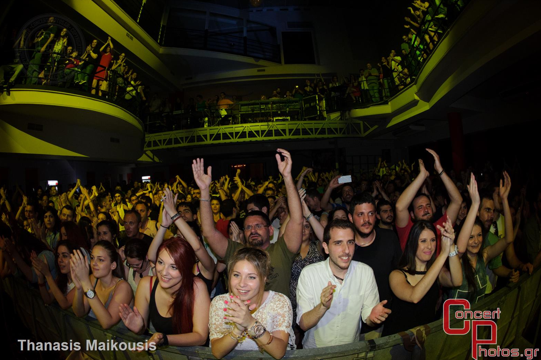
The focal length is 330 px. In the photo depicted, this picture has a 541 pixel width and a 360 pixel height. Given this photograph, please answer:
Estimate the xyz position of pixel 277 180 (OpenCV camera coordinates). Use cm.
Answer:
(31, 0, 1453)

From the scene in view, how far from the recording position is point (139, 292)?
86.3 inches

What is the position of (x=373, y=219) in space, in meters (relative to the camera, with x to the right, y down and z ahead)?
(0.86, 0.33, 2.80)

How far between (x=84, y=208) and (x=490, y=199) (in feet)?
20.4

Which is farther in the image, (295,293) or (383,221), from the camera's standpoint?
(383,221)

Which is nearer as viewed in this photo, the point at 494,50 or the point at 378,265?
the point at 378,265

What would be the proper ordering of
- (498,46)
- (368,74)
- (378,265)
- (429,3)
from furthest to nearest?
(368,74) → (429,3) → (498,46) → (378,265)

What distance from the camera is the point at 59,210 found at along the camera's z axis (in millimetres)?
5924

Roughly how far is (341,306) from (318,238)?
1.14 m

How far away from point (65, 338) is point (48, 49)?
962cm

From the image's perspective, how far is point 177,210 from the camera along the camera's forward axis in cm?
494

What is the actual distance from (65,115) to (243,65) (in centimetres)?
1444

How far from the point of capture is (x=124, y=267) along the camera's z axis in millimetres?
3245

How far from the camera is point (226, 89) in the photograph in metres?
24.0

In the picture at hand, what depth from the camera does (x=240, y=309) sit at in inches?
59.7

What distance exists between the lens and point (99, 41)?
14.9 meters

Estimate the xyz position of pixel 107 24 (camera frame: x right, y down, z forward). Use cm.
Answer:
(-693, -661, 1425)

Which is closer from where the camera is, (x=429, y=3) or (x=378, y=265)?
(x=378, y=265)

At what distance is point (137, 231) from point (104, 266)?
66.4 inches

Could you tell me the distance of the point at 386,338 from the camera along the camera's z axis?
6.04 ft

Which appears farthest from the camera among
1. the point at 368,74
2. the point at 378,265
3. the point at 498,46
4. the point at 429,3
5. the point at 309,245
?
the point at 368,74

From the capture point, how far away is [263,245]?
282 centimetres

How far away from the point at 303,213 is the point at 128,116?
1061 cm
